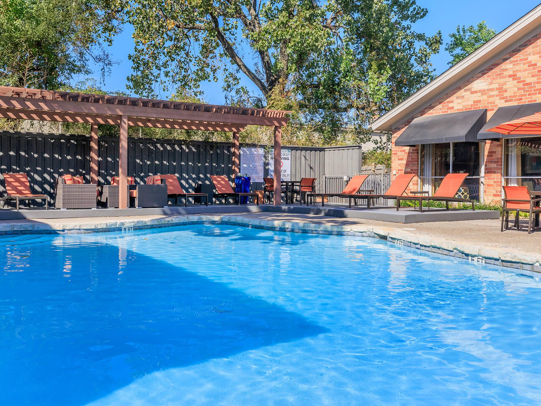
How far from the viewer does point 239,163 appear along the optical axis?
1770 cm

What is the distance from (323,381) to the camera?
3544 millimetres

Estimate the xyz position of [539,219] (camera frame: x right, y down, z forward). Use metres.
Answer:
(5.95, 0.36, 11.15)

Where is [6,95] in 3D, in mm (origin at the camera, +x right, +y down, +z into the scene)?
(-5815, -2374, 10996)

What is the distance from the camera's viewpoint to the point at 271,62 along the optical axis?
76.9ft

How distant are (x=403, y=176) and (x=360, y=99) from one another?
928cm

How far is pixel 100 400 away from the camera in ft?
10.8

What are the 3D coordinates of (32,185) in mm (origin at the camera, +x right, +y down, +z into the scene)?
(-6745, -492, 14218)

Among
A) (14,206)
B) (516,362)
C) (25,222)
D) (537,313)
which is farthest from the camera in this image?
(14,206)

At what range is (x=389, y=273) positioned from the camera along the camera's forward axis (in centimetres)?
680

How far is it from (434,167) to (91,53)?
1572cm

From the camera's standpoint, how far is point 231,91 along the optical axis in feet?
78.0

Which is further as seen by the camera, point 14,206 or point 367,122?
point 367,122

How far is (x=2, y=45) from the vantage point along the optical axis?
18.2 metres

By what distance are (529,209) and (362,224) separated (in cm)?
307

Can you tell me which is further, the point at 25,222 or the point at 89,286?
the point at 25,222

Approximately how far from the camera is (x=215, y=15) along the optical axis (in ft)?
69.9

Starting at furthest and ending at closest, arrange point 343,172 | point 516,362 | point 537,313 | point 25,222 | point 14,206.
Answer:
point 343,172
point 14,206
point 25,222
point 537,313
point 516,362

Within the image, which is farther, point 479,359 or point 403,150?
point 403,150

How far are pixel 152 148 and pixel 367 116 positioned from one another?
1006cm

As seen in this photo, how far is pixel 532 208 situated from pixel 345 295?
5.15 meters

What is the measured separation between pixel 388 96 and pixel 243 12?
7.47 metres

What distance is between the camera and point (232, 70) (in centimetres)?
2392
